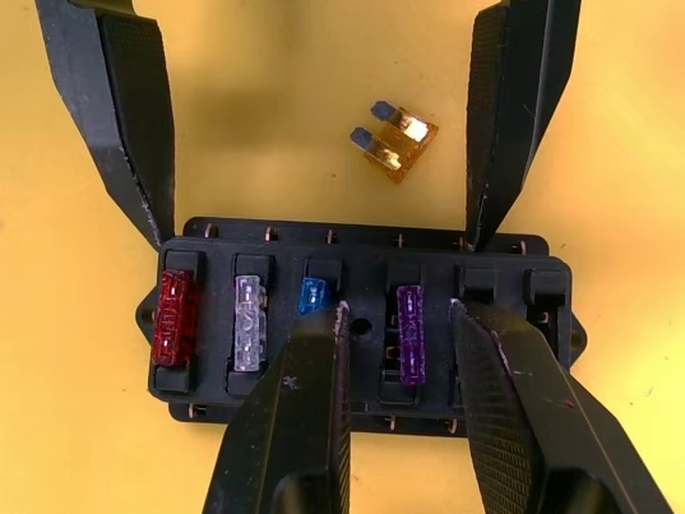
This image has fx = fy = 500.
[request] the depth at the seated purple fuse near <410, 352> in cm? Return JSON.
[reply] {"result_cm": 9.9}
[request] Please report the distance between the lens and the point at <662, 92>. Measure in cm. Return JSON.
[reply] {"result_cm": 13.4}
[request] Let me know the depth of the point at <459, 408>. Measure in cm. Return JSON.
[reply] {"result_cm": 10.2}
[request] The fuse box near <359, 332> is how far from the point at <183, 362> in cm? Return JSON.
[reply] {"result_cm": 3.7}
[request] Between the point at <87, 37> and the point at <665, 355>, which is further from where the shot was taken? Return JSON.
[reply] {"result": "point at <665, 355>"}
